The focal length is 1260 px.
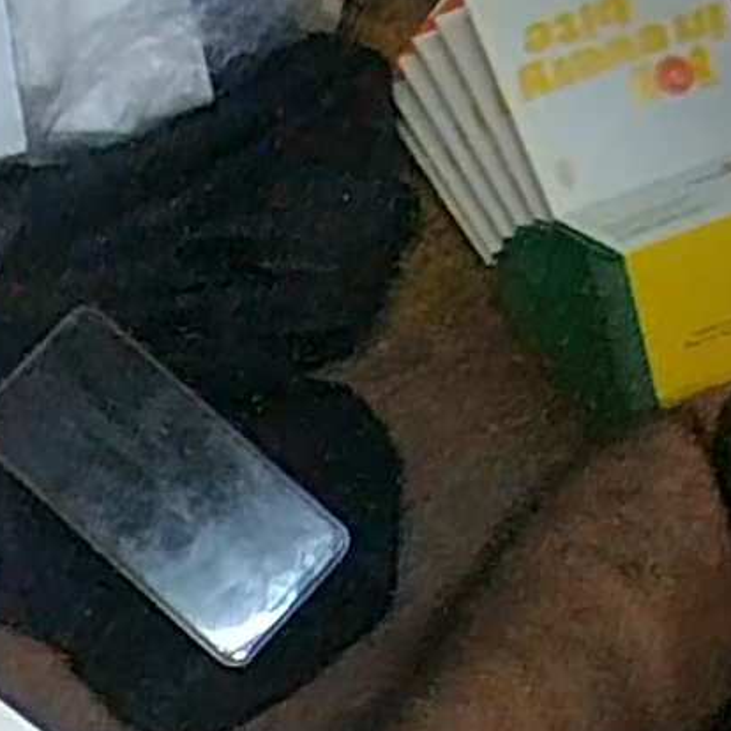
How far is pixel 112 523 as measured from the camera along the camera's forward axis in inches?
21.03

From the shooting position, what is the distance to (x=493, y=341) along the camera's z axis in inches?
23.56

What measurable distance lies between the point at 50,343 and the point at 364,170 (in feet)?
0.583

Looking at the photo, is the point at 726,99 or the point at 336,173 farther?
the point at 336,173

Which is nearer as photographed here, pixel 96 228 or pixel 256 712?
pixel 256 712

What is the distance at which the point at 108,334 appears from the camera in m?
0.548

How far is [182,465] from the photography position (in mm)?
539

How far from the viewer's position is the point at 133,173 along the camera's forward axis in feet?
1.908

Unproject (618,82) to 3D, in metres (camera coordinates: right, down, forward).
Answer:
(0.108, -0.121, 0.546)

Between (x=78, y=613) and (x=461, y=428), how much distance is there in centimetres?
19.6

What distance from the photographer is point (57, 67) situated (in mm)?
529

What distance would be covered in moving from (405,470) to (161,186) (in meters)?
0.175

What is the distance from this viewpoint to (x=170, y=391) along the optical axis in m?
0.544

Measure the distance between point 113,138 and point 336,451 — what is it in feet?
0.573

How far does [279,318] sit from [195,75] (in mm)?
121

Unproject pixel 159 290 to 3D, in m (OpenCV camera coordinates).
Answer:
(-0.096, -0.035, 0.590)

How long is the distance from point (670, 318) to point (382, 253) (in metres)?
0.167

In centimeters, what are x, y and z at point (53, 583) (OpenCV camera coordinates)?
(-13.3, 9.3, 52.9)

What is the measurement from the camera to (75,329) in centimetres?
54.7

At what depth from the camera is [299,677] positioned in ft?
1.755
